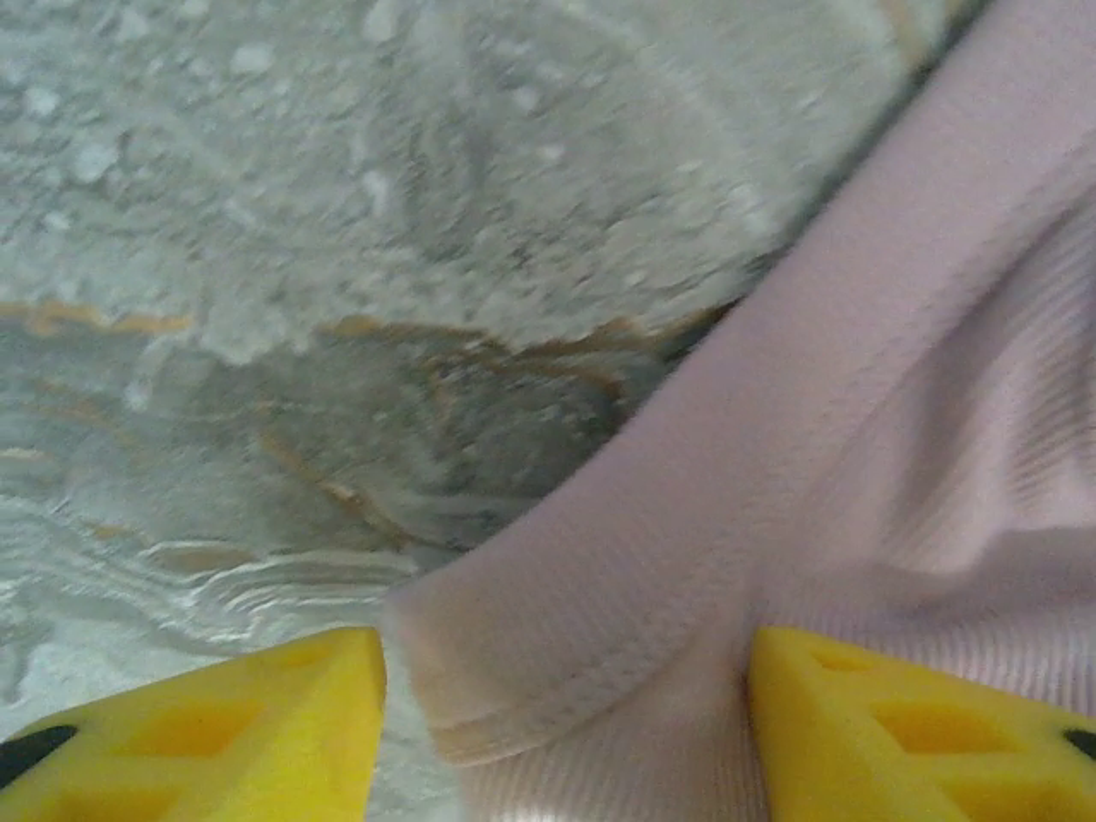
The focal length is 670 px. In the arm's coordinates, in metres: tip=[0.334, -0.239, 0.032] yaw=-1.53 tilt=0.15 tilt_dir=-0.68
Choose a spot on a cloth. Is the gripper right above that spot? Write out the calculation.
Cloth: pixel (862, 470)
Where the gripper would land: (565, 664)
Offset right in the image ≈ 0.043 m
Offset up in the image ≈ 0.024 m
Image right, in the arm's axes = (cos(yaw), sin(yaw)) = (cos(-1.53), sin(-1.53)) = (0.041, -0.999)
Image up, in the arm's axes = (-sin(yaw), cos(yaw)) = (0.999, 0.041)
Move = offset right × image right + offset up × image up = 0.043 × (0.041, -0.999) + 0.024 × (0.999, 0.041) = (0.026, -0.042) m
Target = tip + move = (0.334, -0.239) + (0.026, -0.042) = (0.360, -0.281) m
Length of the move = √(0.026² + (-0.042)²) = 0.049 m
Lined up (within 0.02 m)? 0.049 ≥ 0.02, so no
